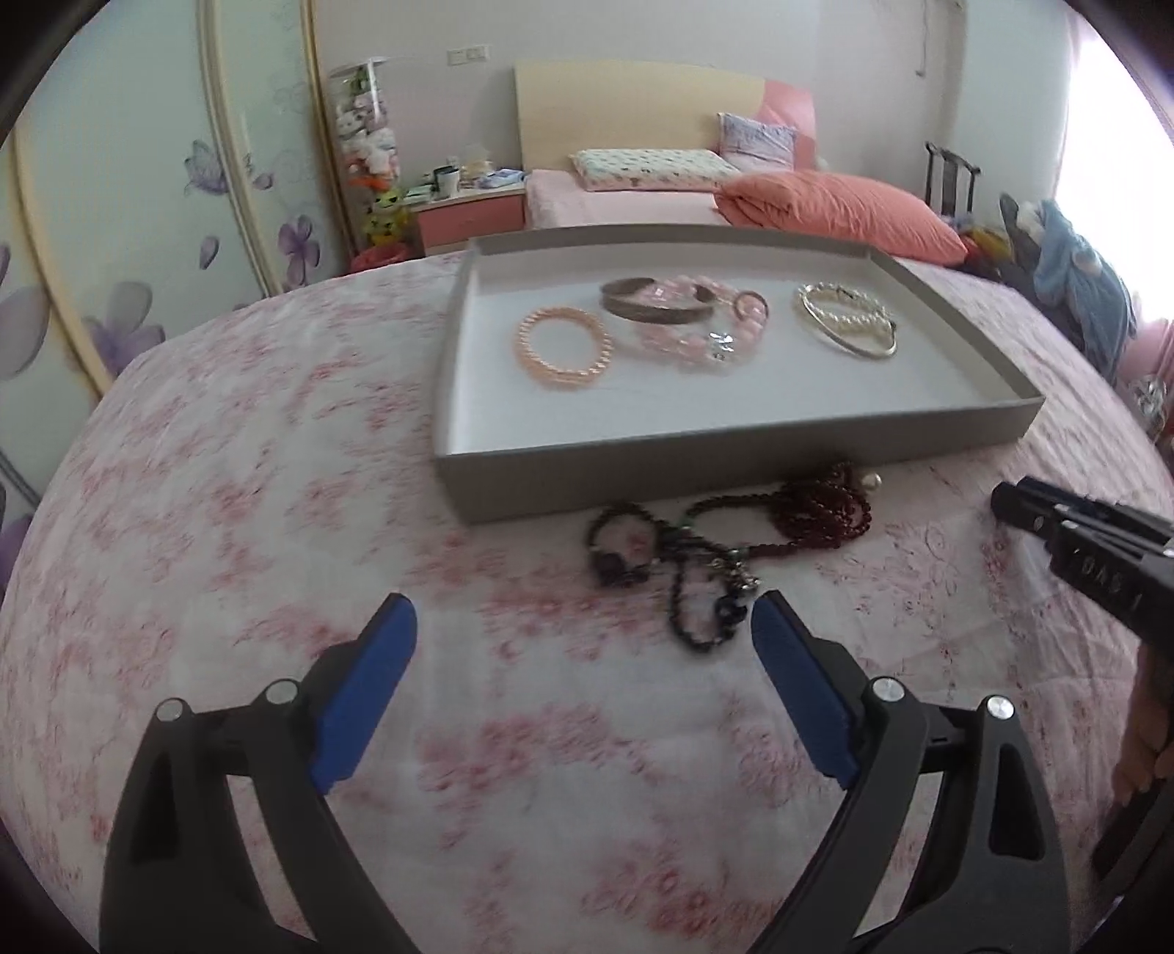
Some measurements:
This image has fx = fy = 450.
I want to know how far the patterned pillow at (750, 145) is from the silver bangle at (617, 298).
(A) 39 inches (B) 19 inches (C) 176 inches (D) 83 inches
D
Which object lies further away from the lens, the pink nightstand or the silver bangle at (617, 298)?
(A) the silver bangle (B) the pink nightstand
B
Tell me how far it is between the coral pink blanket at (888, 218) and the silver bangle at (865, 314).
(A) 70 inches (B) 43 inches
B
